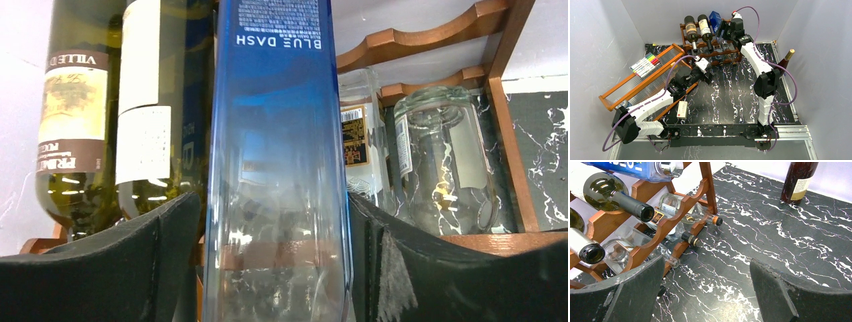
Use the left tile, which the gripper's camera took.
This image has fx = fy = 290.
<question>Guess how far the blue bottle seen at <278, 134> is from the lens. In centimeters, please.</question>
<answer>13.0 centimeters</answer>
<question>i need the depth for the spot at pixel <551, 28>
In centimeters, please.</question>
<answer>28.3 centimeters</answer>
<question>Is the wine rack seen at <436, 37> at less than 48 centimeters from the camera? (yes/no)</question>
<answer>yes</answer>
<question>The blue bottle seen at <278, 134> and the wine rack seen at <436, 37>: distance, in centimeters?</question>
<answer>24.6 centimeters</answer>
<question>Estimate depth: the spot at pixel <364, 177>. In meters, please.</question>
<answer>0.335 meters</answer>
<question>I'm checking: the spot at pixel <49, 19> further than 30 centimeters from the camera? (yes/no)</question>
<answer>yes</answer>
